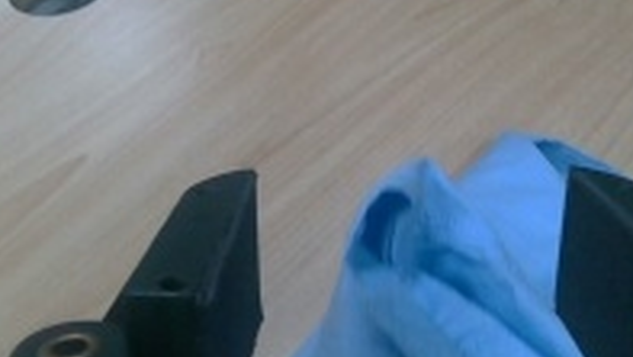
nearest pick (pixel (303, 162), pixel (207, 43)): pixel (303, 162)
nearest pick (pixel (133, 8), pixel (75, 220)): pixel (75, 220)
nearest pick (pixel (506, 85), pixel (114, 294)): pixel (114, 294)
distance camera to pixel (24, 49) (metres): 0.318
pixel (506, 85) ↔ pixel (303, 162) distance (metres): 0.095
